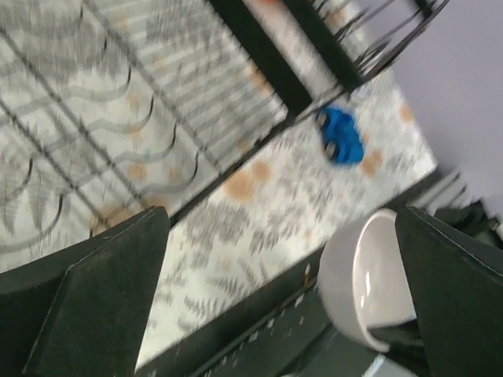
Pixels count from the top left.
the small white glazed ceramic bowl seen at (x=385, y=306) left-right relation to gripper:
Right.
forward TCP travel left to the small white glazed ceramic bowl:
1.9 inches.
